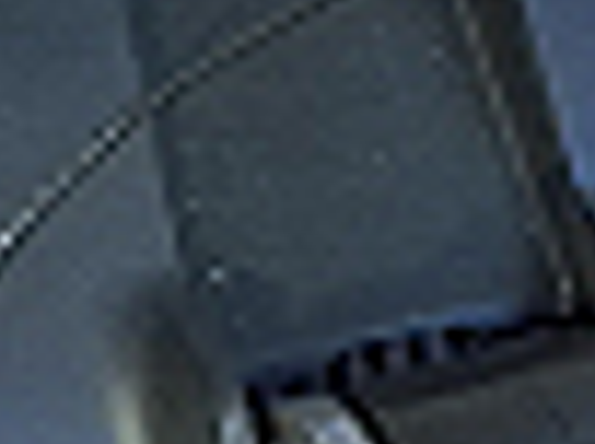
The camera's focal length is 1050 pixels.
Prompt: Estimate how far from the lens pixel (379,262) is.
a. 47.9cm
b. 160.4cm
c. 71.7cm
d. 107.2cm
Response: a

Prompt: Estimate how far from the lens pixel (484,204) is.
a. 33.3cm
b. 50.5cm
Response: b

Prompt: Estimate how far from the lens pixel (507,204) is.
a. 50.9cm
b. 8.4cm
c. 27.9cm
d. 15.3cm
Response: a

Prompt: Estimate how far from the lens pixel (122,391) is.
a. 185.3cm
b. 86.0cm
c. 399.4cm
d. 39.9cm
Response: d

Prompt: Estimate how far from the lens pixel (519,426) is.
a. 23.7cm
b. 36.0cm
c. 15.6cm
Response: b

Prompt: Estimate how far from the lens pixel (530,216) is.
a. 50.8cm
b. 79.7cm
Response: a

